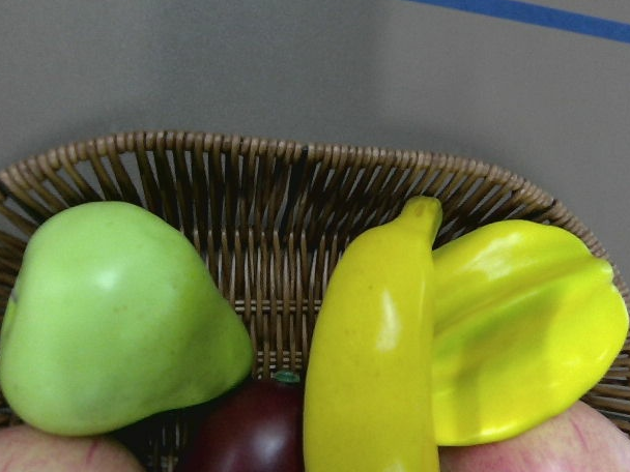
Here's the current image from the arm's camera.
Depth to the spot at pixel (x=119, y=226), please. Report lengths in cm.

14.8 centimeters

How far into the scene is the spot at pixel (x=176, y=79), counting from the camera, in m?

0.205 meters

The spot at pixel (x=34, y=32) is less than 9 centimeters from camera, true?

no

